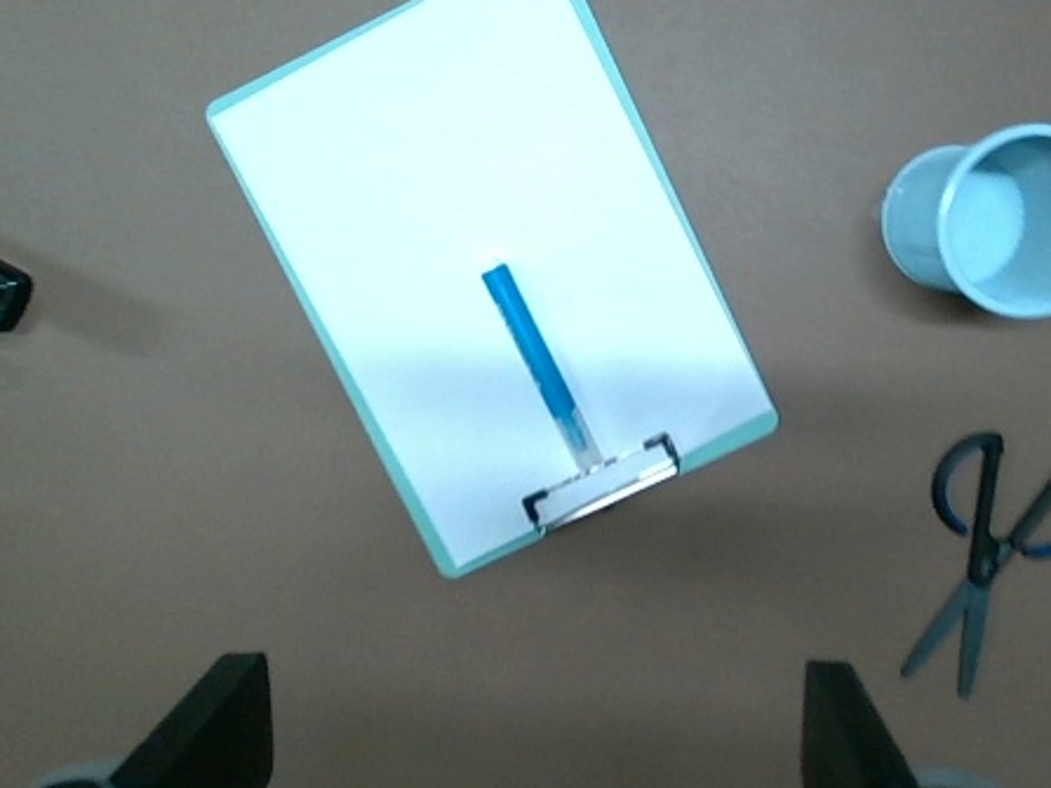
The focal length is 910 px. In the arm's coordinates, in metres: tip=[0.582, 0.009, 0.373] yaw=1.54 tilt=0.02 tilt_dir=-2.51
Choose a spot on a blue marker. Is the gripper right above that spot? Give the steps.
Blue marker: at (509, 299)
Where the gripper would land: (589, 392)
Error right in the picture ~ -0.045 m
Error up in the picture ~ 0.056 m
Picture right, in the arm's axes = (cos(yaw), sin(yaw)) = (cos(1.54), sin(1.54)) = (0.031, 1.000)
Picture up, in the arm's axes = (-sin(yaw), cos(yaw)) = (-1.000, 0.031)
Move = error right * picture right + error up * picture up = -0.045 * (0.031, 1.000) + 0.056 * (-1.000, 0.031) = (-0.057, -0.043) m
New position = tip + move = (0.582, 0.009) + (-0.057, -0.043) = (0.525, -0.034) m
Distance to move = sqrt((-0.057)**2 + (-0.043)**2) = 0.071 m
Lined up (within 0.02 m)? 0.071 >= 0.02, so no
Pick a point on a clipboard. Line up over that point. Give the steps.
Clipboard: at (462, 137)
Where the gripper would land: (589, 392)
Error right in the picture ~ -0.071 m
Error up in the picture ~ 0.147 m
Picture right, in the arm's axes = (cos(yaw), sin(yaw)) = (cos(1.54), sin(1.54)) = (0.031, 1.000)
Picture up, in the arm's axes = (-sin(yaw), cos(yaw)) = (-1.000, 0.031)
Move = error right * picture right + error up * picture up = -0.071 * (0.031, 1.000) + 0.147 * (-1.000, 0.031) = (-0.149, -0.066) m
New position = tip + move = (0.582, 0.009) + (-0.149, -0.066) = (0.433, -0.057) m
Distance to move = sqrt((-0.149)**2 + (-0.066)**2) = 0.163 m
Already lined up (within 0.02 m)? 0.163 >= 0.02, so no
